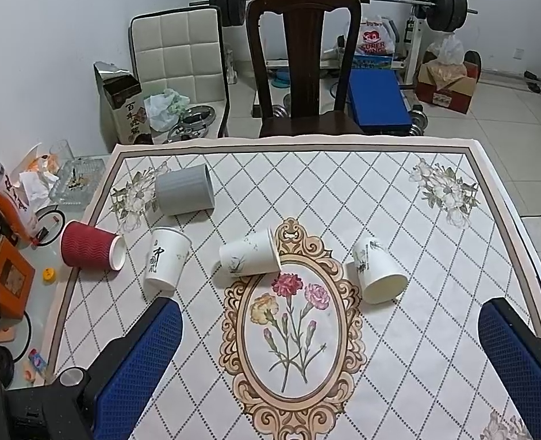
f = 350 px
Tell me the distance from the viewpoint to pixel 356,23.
approximately 112.5cm
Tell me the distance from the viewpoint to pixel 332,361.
approximately 47.8cm
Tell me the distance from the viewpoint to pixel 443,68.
approximately 184.4cm
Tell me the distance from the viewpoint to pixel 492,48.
approximately 208.5cm
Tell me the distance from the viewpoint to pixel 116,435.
approximately 7.3cm
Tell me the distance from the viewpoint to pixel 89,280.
approximately 59.3cm
